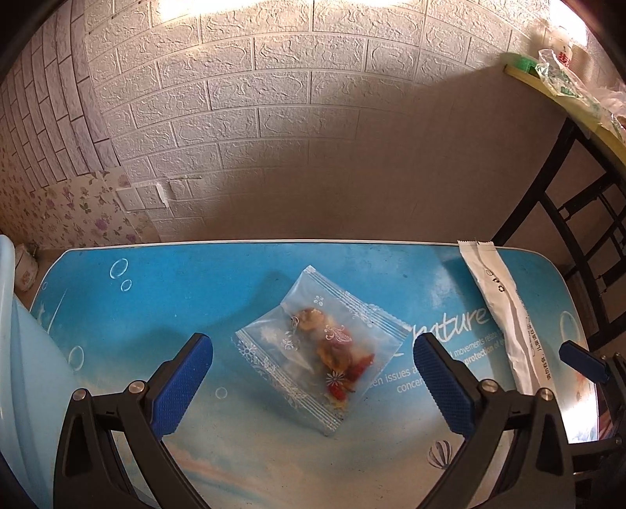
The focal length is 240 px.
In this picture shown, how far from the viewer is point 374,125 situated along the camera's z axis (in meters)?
0.42

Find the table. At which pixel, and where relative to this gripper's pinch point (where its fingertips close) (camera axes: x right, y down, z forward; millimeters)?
(164, 313), offset (-94, -4, -1)

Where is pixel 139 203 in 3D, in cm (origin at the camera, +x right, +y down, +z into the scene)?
(-51.5, -18.5, 56.2)

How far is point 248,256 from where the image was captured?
0.16 metres

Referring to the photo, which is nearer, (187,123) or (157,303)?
(157,303)

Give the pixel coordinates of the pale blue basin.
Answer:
(24, 392)

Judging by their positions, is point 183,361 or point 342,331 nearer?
point 183,361

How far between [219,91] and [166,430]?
507 mm

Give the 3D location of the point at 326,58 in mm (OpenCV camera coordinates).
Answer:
(24, -365, 307)

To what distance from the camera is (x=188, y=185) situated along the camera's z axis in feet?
1.74

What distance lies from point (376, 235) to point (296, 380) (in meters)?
0.63

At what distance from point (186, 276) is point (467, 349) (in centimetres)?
19.2

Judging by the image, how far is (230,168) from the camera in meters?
0.51

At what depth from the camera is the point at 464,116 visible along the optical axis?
0.37 metres

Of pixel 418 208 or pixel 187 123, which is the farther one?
pixel 418 208

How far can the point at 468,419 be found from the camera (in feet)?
0.17

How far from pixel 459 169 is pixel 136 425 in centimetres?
66.5

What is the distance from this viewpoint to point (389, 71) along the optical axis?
1.048 feet

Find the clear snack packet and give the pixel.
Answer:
(321,352)

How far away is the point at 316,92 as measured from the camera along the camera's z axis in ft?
1.20
